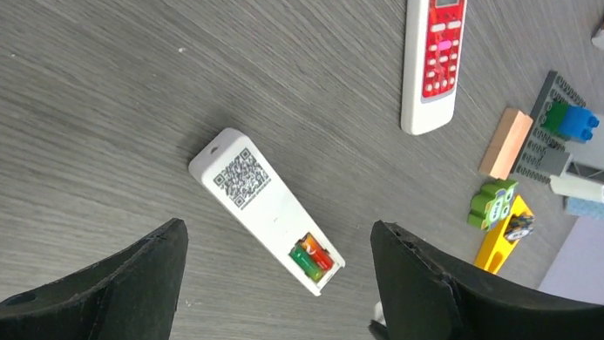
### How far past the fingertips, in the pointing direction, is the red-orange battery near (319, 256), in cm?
About 5.1 cm.

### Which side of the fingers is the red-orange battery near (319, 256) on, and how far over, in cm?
Right: 2.3 cm.

